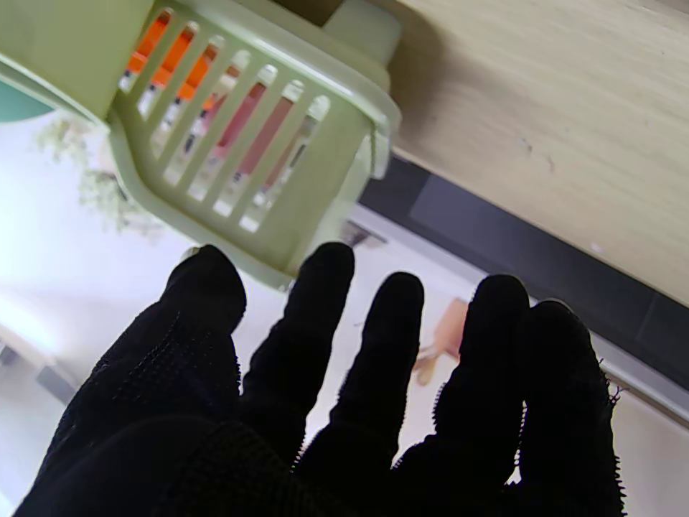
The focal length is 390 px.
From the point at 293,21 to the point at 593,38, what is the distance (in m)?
0.166

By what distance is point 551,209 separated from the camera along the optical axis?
450mm

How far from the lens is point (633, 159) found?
0.884 feet

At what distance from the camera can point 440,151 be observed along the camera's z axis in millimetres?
482

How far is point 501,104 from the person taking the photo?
0.296 metres

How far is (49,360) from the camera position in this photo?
792mm

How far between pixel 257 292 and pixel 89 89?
569mm

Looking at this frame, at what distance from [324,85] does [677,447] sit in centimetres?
70.5

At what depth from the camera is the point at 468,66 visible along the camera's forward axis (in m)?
0.272

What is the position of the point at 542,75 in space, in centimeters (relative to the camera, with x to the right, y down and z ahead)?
(11.6, -10.7, 23.8)

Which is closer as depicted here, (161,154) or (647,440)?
(161,154)

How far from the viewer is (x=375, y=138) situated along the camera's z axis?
30.5 centimetres

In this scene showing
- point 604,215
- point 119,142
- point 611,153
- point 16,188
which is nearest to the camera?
point 119,142

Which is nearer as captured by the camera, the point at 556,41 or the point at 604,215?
the point at 556,41

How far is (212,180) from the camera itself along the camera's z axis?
252mm

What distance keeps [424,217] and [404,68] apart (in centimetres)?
37.0

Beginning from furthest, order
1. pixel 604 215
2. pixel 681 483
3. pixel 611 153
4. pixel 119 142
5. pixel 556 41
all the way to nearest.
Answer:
pixel 681 483
pixel 604 215
pixel 611 153
pixel 119 142
pixel 556 41

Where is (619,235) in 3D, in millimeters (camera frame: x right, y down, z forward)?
(275, -23, 409)

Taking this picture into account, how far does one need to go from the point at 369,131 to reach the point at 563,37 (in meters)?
0.124

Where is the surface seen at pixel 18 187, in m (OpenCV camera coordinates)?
(-0.673, -0.146, 0.770)

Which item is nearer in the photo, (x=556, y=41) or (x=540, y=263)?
(x=556, y=41)

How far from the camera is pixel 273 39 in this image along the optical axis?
0.796 ft

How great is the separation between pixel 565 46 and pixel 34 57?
266 mm
